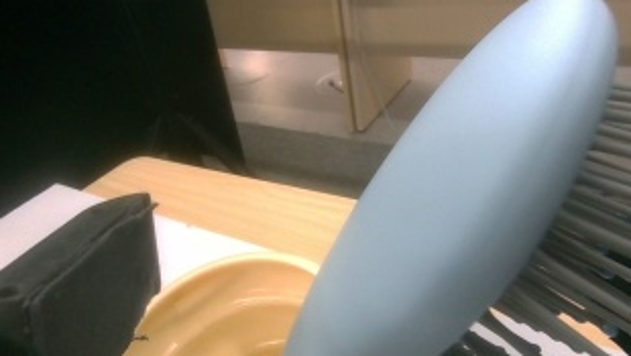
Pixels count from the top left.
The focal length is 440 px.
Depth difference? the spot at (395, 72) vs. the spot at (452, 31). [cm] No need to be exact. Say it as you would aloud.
forty-one centimetres

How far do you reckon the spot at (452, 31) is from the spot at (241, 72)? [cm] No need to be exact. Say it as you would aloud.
one hundred forty-seven centimetres

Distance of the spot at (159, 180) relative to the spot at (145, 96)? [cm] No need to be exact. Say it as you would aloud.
one hundred seven centimetres

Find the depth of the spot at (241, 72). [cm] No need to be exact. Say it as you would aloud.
two hundred fifty-nine centimetres

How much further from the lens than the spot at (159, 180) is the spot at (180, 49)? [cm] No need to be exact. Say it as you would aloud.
eighty-six centimetres

